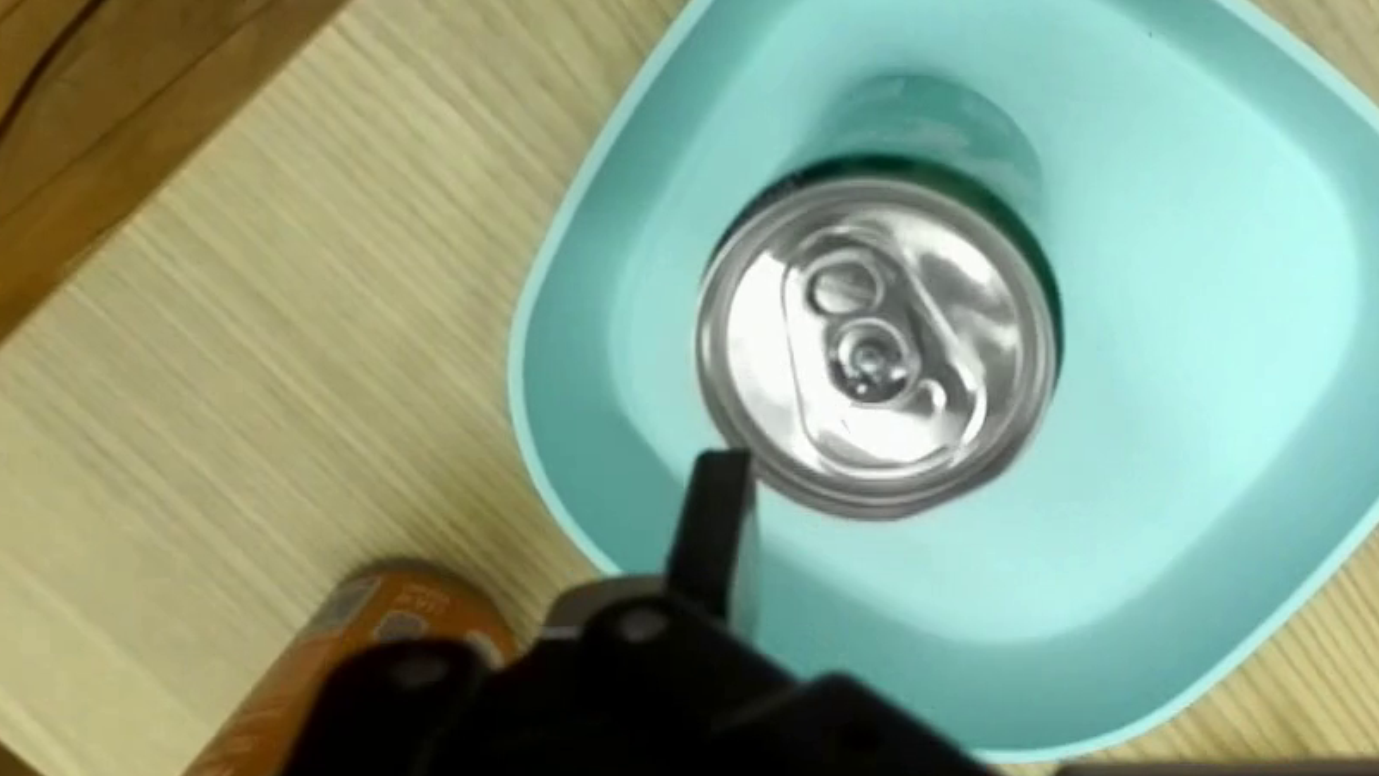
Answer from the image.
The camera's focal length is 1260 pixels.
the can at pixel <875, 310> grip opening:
0.052 m
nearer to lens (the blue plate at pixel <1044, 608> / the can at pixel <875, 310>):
The can
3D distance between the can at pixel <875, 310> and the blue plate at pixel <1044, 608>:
0.173 m
